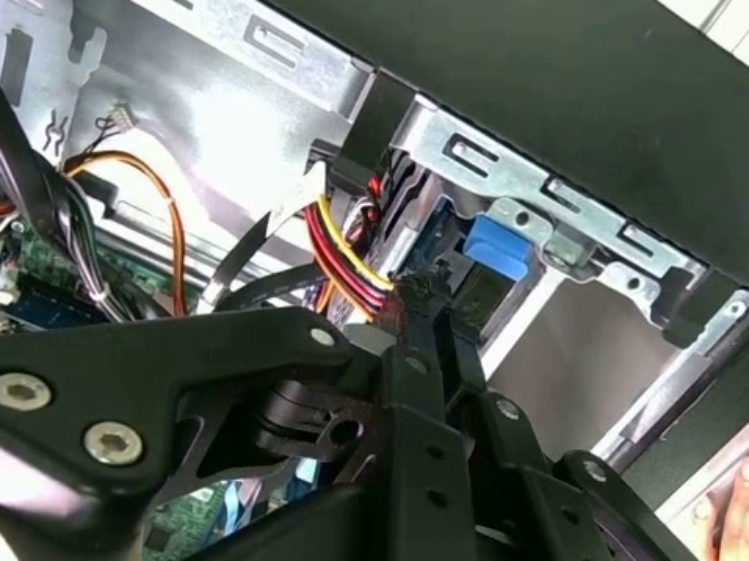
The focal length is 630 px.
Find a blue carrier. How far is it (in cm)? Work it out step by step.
Location: (489, 251)
Edge pixels: (467, 232), (528, 263)
Size in the image = √((528 − 467)² + (263 − 232)²) = 68 px
Real size ≈ 1.7 cm
Distance = focal length × real size / size in the image = 630 × 1.7 / 68 = 15.8 cm
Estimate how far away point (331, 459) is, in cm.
11.5
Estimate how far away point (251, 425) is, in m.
0.108
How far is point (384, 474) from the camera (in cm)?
8.6
